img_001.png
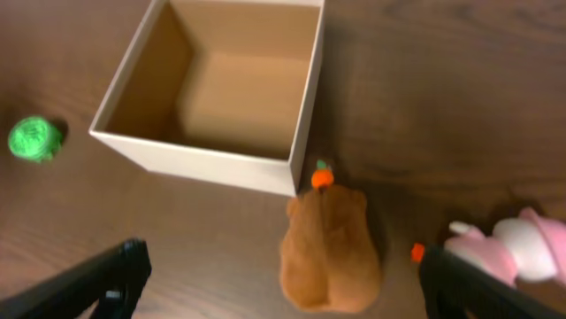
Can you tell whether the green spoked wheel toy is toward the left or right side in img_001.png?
left
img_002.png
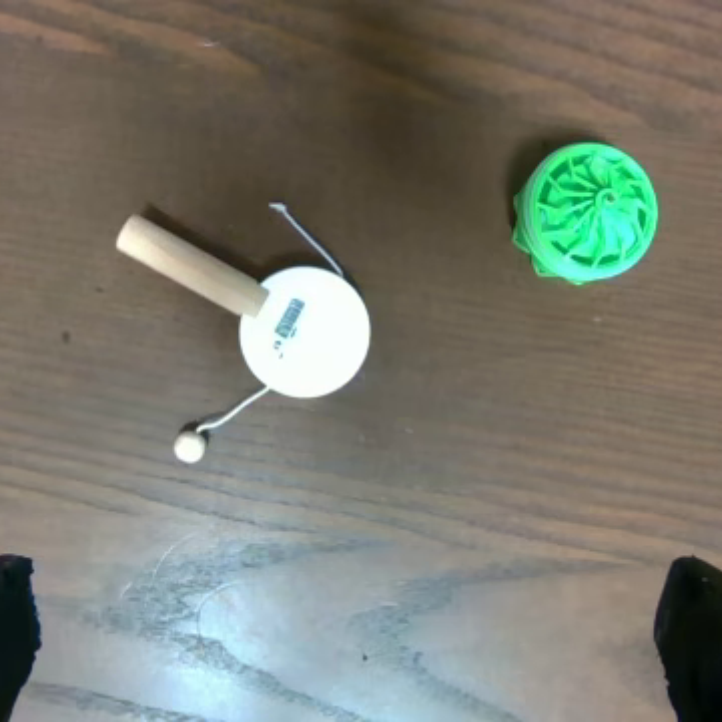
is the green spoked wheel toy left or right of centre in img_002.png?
right
